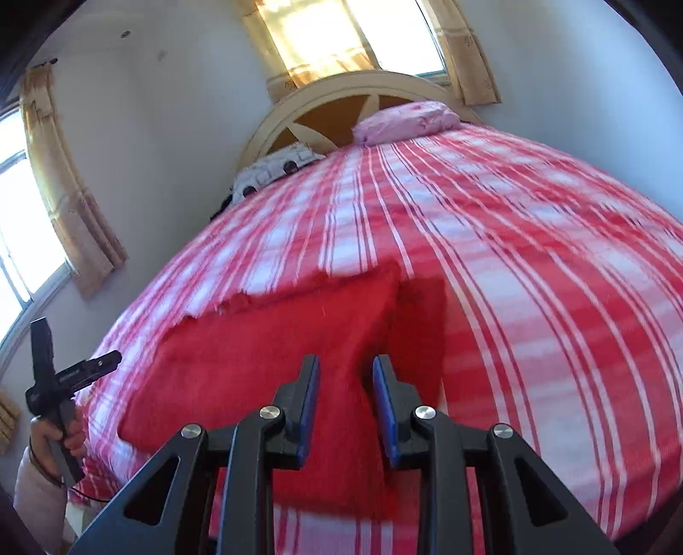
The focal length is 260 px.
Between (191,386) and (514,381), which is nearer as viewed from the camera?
(514,381)

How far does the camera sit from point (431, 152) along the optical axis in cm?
77.6

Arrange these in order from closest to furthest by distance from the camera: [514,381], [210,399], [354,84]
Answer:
1. [514,381]
2. [210,399]
3. [354,84]

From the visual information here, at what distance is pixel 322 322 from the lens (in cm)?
26.4

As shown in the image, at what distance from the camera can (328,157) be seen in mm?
1392

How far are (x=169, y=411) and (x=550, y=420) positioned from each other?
361 mm

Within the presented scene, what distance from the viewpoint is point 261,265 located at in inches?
19.43

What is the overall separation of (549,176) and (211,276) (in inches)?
31.53

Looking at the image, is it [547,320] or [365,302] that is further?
[365,302]

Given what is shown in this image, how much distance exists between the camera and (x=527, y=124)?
49.12 inches

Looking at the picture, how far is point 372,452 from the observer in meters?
0.139

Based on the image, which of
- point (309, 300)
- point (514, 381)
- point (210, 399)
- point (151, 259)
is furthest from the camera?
point (151, 259)

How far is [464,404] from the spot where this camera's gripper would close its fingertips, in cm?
9.6

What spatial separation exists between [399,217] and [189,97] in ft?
7.309

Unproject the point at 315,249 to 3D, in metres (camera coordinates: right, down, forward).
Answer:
(-0.052, -0.079, 0.464)

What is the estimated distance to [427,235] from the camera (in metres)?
0.356

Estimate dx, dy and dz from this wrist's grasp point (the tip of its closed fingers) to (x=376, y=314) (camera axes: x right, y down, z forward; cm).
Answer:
(2.5, -2.0, 8.5)

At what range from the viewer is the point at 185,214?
185.2 centimetres

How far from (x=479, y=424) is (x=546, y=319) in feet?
0.348

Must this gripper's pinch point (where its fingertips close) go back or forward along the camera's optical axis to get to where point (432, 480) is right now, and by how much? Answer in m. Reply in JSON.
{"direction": "back", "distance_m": 0.081}

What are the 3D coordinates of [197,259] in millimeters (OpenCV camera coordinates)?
(-471, -108, 740)

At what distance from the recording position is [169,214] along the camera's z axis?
1.684 meters

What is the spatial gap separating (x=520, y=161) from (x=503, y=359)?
2.002 feet

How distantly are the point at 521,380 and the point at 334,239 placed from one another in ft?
1.252

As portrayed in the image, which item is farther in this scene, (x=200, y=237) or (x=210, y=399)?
(x=200, y=237)

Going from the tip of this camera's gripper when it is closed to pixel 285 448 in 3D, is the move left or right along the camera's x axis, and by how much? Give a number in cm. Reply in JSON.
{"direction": "left", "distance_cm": 1.8}

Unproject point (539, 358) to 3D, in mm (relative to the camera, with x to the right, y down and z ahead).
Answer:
(147, 49, 153)
